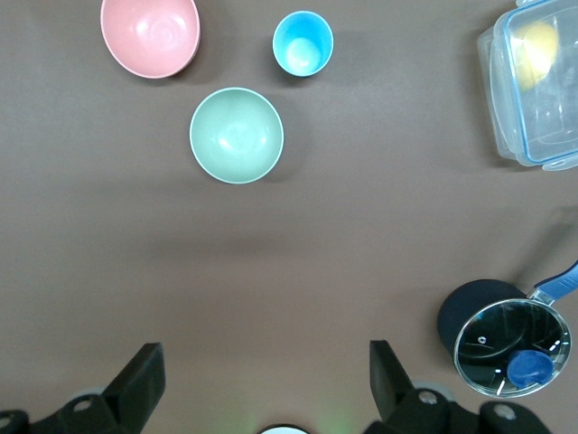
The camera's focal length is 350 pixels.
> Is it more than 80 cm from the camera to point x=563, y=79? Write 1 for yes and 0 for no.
0
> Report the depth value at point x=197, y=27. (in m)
Approx. 0.479 m.
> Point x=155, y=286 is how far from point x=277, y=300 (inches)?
Approx. 8.6 in.
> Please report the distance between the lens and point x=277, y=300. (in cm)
Approx. 61.5 cm.
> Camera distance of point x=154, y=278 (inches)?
Approx. 24.2 in.
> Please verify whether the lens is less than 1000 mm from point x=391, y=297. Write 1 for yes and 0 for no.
1
